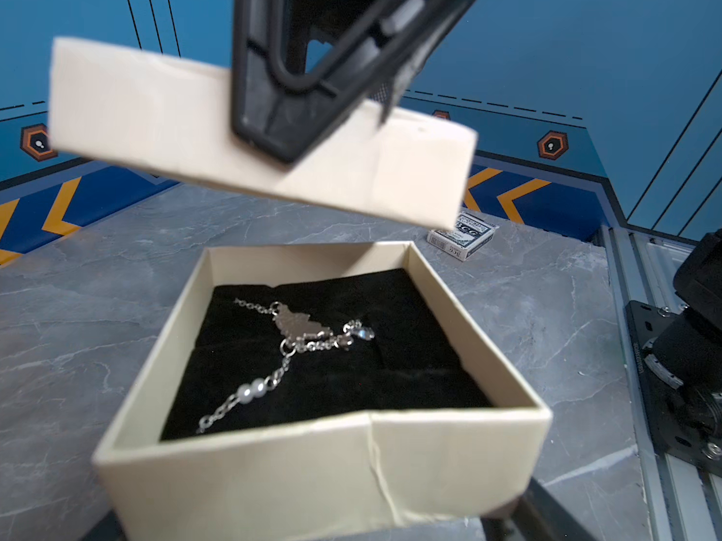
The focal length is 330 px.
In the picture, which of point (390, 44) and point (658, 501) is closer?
point (390, 44)

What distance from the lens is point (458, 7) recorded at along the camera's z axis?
63 millimetres

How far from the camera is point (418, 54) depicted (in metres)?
0.066

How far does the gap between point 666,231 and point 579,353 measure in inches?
14.46

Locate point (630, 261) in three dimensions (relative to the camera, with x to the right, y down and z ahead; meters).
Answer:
(0.408, -0.013, 0.529)

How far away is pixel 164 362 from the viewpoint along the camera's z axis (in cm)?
7.6

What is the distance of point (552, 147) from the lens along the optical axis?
0.589 metres

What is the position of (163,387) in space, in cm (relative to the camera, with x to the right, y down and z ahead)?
(-4.7, 2.6, 7.4)

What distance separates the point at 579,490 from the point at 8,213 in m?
0.707

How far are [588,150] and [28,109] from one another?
832mm

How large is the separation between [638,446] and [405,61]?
386 mm

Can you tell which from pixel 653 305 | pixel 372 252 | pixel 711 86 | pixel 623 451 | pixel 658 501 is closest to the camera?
pixel 372 252

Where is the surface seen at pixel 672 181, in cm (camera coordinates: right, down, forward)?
(48.5, -13.2, 55.0)

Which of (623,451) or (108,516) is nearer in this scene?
(108,516)

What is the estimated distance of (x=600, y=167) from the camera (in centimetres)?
57.6

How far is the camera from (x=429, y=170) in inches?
2.87

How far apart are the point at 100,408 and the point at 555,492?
38.6cm

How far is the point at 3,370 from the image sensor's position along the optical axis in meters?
0.286

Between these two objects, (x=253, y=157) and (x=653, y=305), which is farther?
(x=653, y=305)

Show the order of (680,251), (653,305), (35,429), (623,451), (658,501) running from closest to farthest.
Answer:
(35,429)
(658,501)
(623,451)
(653,305)
(680,251)

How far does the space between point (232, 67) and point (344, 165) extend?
2.8 centimetres

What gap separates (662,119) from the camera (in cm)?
51.9

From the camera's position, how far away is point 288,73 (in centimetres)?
6.3
